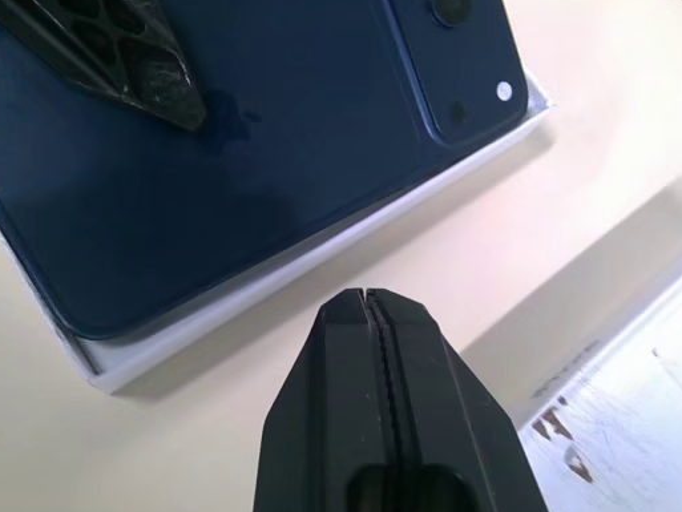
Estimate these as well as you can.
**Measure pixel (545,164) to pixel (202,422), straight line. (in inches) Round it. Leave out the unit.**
5

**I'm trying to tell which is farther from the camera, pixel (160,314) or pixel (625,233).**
pixel (625,233)

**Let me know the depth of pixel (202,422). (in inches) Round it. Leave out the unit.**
5

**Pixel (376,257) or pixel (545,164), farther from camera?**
pixel (545,164)

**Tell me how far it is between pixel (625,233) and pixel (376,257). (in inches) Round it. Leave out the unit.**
4

